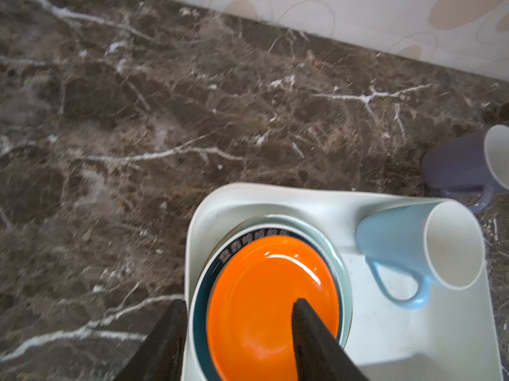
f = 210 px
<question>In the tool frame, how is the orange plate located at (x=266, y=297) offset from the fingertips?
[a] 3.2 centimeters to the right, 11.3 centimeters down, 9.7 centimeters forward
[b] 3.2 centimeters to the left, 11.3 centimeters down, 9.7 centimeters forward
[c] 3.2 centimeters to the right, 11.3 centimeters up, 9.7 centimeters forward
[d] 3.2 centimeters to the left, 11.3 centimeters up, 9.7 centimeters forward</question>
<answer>a</answer>
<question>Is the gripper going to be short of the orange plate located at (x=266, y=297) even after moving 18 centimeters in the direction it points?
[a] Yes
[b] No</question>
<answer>b</answer>
